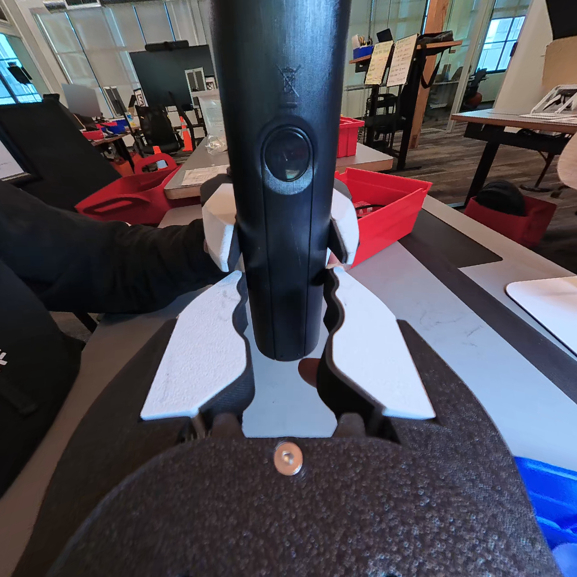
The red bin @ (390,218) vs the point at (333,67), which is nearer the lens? the point at (333,67)
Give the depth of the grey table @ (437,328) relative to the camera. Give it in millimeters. approx. 325 millimetres
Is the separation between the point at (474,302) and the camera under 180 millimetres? no
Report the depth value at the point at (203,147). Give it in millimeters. approx. 1352 millimetres
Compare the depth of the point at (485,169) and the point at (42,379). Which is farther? the point at (485,169)
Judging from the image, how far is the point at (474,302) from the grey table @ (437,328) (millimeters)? approx. 85 millimetres
